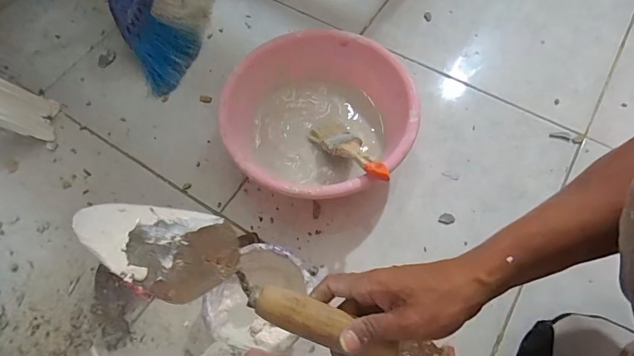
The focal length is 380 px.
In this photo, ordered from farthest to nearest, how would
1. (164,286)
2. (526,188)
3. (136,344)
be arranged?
(526,188)
(136,344)
(164,286)

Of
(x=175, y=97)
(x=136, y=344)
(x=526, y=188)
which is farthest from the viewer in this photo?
(x=175, y=97)

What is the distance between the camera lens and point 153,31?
669 mm

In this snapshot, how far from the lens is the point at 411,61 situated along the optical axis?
65.7 cm

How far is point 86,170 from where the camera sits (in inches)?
23.04

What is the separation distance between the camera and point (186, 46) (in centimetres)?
67.7

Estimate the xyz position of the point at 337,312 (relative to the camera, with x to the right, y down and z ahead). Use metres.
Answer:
(0.018, 0.115, 0.323)

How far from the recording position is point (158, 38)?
0.669 m

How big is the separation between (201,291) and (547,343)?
0.414 metres

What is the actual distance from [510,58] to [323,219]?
0.439m

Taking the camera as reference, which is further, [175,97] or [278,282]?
[175,97]

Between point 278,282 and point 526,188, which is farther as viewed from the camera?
point 526,188

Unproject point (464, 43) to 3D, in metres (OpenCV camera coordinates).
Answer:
(0.262, -0.239, 0.673)

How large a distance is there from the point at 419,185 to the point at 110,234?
41.1 cm

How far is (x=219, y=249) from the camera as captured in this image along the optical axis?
1.030 ft

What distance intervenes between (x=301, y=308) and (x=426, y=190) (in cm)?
31.4

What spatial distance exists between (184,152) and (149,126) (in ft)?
0.257

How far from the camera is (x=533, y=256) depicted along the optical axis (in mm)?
302

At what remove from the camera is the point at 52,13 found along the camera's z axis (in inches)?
28.52

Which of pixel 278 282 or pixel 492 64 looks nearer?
pixel 278 282

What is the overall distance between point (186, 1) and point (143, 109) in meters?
0.236

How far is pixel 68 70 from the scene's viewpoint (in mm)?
668

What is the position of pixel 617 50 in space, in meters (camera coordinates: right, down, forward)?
(0.519, -0.220, 0.653)
